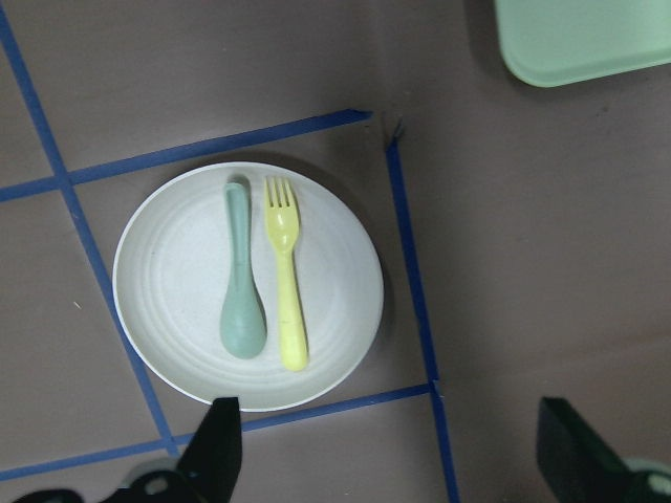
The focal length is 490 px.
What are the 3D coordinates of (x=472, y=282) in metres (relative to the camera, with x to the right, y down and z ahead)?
(0.106, 0.026, 0.407)

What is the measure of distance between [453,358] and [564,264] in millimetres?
123

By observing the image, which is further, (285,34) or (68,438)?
(68,438)

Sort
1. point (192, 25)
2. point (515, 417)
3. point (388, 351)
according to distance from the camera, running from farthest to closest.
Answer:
1. point (515, 417)
2. point (388, 351)
3. point (192, 25)

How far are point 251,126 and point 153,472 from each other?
0.295 metres

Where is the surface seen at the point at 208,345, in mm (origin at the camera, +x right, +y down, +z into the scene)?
(-114, 79, 409)

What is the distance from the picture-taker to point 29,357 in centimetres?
41.2

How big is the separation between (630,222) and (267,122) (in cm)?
29.8

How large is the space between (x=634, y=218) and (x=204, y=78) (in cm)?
35.0

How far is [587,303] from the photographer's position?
16.45 inches

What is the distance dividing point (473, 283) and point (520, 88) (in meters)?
0.155

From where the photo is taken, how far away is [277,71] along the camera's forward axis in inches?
13.66

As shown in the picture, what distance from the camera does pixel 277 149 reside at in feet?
1.200

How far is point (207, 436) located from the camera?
116 mm

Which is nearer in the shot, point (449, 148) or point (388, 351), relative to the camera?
point (449, 148)

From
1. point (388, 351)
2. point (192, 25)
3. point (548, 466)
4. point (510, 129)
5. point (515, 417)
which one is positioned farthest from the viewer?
point (515, 417)

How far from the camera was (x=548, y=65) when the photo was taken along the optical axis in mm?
351

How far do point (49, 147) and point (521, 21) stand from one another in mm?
349

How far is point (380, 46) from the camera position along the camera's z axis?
0.344m

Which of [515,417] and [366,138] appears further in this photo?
[515,417]

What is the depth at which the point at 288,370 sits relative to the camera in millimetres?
416

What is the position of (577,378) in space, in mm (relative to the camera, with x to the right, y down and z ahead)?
(210, 115, 442)

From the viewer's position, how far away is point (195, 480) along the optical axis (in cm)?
10.0
